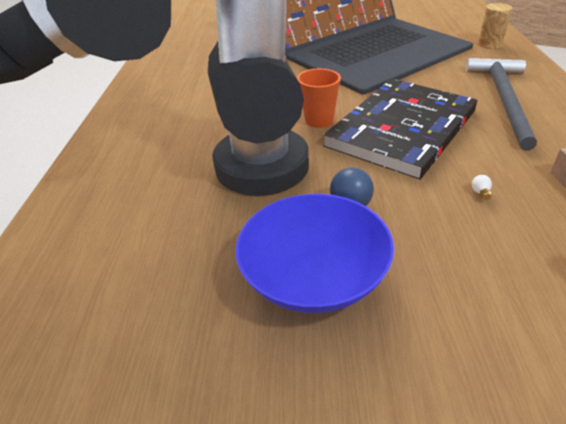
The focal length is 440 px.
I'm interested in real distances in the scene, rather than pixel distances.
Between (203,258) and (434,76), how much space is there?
622 millimetres

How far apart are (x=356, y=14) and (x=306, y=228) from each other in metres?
0.733

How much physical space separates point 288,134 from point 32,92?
2.385 metres

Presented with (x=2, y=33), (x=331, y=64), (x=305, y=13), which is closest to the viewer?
(x=2, y=33)

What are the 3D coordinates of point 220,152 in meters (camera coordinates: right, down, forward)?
(-0.088, -0.084, 0.632)

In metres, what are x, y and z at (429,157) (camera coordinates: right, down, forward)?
(0.211, -0.078, 0.616)

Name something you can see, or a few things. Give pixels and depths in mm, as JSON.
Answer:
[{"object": "laptop", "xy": [363, 41], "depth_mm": 995}, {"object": "ball", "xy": [353, 185], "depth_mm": 532}, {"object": "cup", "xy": [319, 96], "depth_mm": 691}, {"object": "bulb", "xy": [482, 186], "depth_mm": 564}]

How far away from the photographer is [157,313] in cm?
47.0

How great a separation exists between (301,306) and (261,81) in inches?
10.43

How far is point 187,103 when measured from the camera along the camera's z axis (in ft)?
2.723

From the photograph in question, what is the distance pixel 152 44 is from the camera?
0.438 m

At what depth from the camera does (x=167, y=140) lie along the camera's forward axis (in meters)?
0.733

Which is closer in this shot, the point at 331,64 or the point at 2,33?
the point at 2,33

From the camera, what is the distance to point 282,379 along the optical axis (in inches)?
15.82

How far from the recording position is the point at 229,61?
52.1 centimetres

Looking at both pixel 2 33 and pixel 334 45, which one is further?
pixel 334 45

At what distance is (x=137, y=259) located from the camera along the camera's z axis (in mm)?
531

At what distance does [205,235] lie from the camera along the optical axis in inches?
21.82
